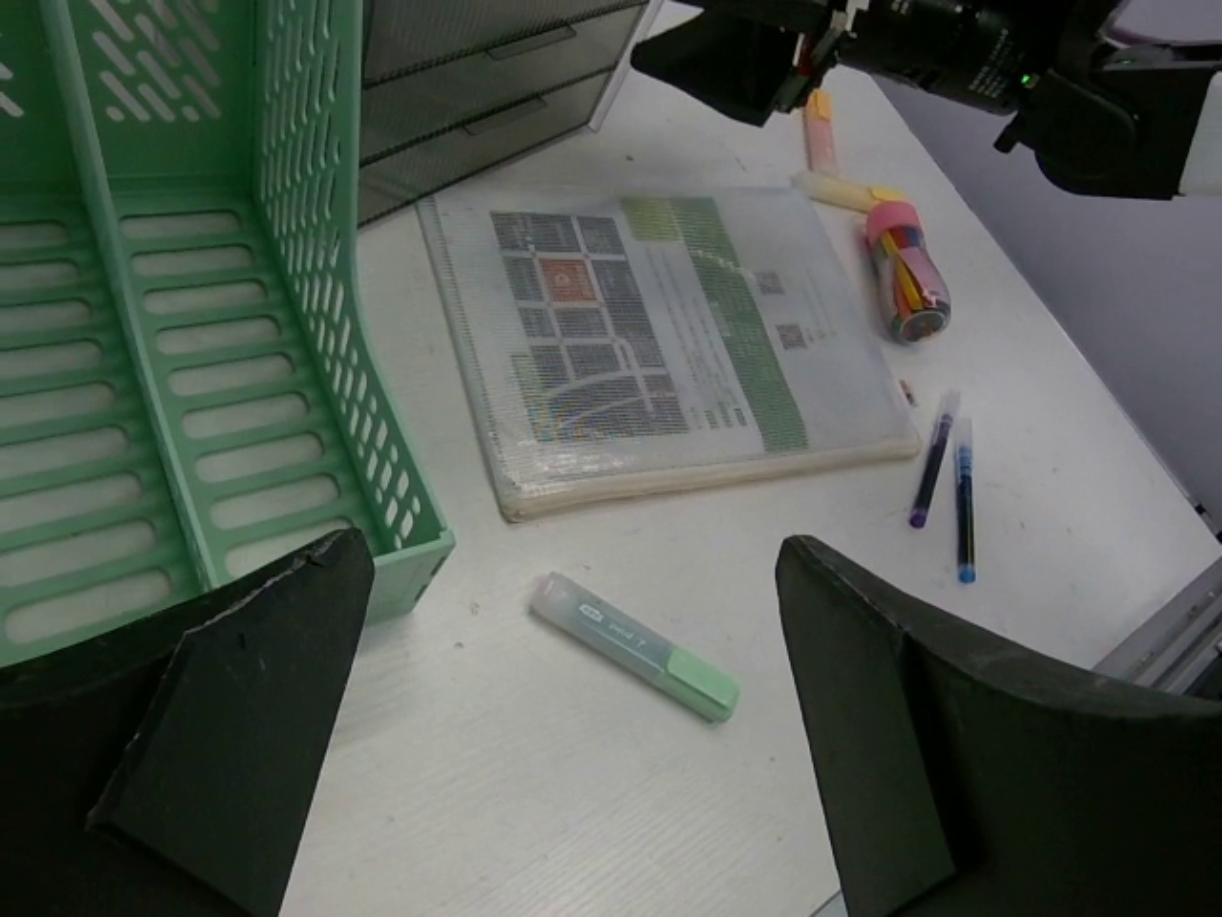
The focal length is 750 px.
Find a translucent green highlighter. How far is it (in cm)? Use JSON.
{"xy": [569, 606], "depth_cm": 37.7}
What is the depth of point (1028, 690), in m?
0.071
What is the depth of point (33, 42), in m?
0.311
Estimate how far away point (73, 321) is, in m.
0.346
